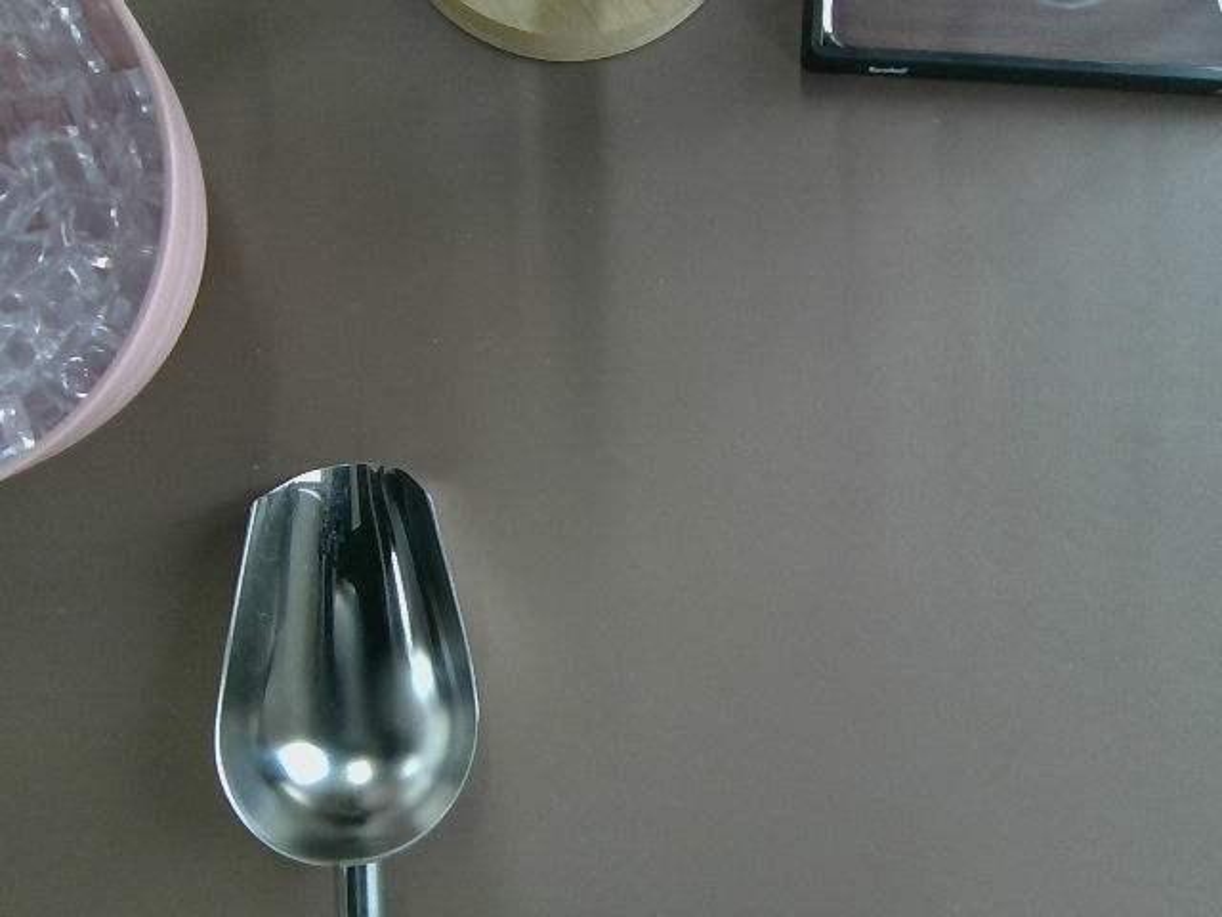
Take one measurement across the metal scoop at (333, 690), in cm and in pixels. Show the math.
Real size: about 9.7 cm
Endpoints: (218, 690), (476, 690)
Apparent size = 476 - 218 = 258 px
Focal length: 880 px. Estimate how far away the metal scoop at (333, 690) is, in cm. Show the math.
Depth = focal length * real size / apparent size = 880 * 9.7 / 258 = 33.1 cm
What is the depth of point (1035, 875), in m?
0.38
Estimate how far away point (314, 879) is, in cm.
36.9
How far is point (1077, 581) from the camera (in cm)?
37.7
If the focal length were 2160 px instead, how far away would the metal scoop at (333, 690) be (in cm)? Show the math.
Depth = focal length * real size / apparent size = 2160 * 9.7 / 258 = 81.2 cm
